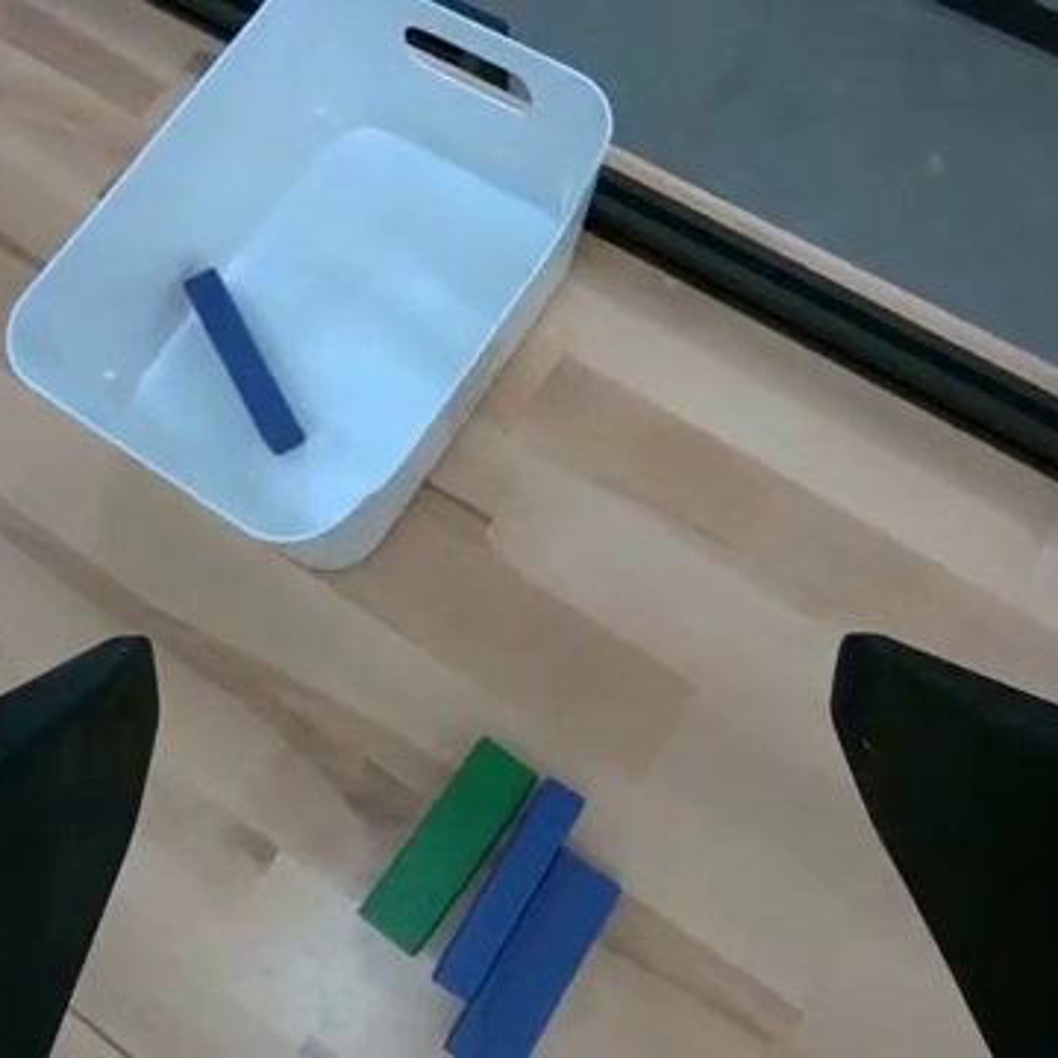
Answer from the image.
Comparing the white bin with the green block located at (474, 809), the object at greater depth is the white bin.
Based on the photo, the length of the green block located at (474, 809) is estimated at 7 centimeters.
